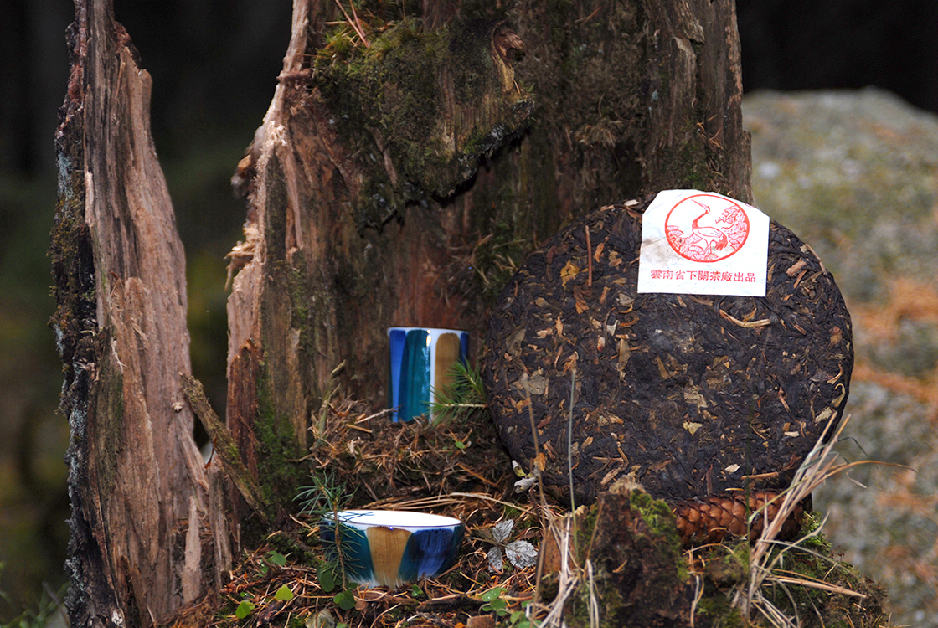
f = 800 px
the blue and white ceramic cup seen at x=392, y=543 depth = 15 inches
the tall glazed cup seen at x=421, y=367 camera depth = 20 inches
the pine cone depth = 15 inches
